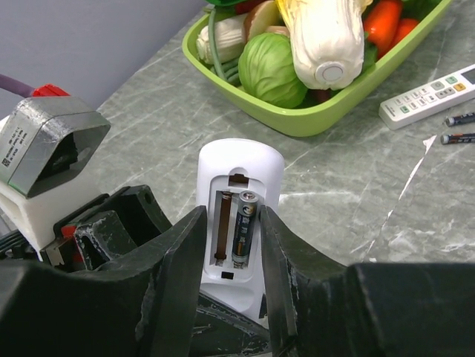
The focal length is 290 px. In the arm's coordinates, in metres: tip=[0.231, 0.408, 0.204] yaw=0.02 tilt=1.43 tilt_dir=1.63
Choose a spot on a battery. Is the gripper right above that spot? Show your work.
Battery: pixel (248, 200)
Where the gripper would land: (235, 216)
Gap right in the image ≈ 0.009 m
Gap up in the image ≈ 0.005 m
Image right, in the arm's axes = (cos(yaw), sin(yaw)) = (cos(0.02), sin(0.02)) = (1.000, 0.020)
Image up, in the arm's axes = (-sin(yaw), cos(yaw)) = (-0.020, 1.000)
Move = gap right × image right + gap up × image up = 0.009 × (1.000, 0.020) + 0.005 × (-0.020, 1.000) = (0.009, 0.005) m
Goal = tip + move = (0.231, 0.408) + (0.009, 0.005) = (0.240, 0.413) m
Length of the move = √(0.009² + 0.005²) = 0.010 m
Lined up (within 0.02 m)? 0.010 < 0.02, so yes
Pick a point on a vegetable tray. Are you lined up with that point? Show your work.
Vegetable tray: pixel (304, 122)
Where the gripper would land: (235, 216)
Gap right in the image ≈ 0.040 m
Gap up in the image ≈ 0.164 m
Image right, in the arm's axes = (cos(yaw), sin(yaw)) = (cos(0.02), sin(0.02)) = (1.000, 0.020)
Image up, in the arm's axes = (-sin(yaw), cos(yaw)) = (-0.020, 1.000)
Move = gap right × image right + gap up × image up = 0.040 × (1.000, 0.020) + 0.164 × (-0.020, 1.000) = (0.037, 0.165) m
Goal = tip + move = (0.231, 0.408) + (0.037, 0.165) = (0.268, 0.573) m
Length of the move = √(0.037² + 0.165²) = 0.169 m
Lined up (within 0.02 m)? 0.169 ≥ 0.02, so no
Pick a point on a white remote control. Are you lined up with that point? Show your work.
White remote control: pixel (453, 89)
Where the gripper would land: (235, 216)
Gap right in the image ≈ 0.218 m
Gap up in the image ≈ 0.211 m
Image right, in the arm's axes = (cos(yaw), sin(yaw)) = (cos(0.02), sin(0.02)) = (1.000, 0.020)
Image up, in the arm's axes = (-sin(yaw), cos(yaw)) = (-0.020, 1.000)
Move = gap right × image right + gap up × image up = 0.218 × (1.000, 0.020) + 0.211 × (-0.020, 1.000) = (0.214, 0.215) m
Goal = tip + move = (0.231, 0.408) + (0.214, 0.215) = (0.445, 0.623) m
Length of the move = √(0.214² + 0.215²) = 0.303 m
Lined up (within 0.02 m)? 0.303 ≥ 0.02, so no
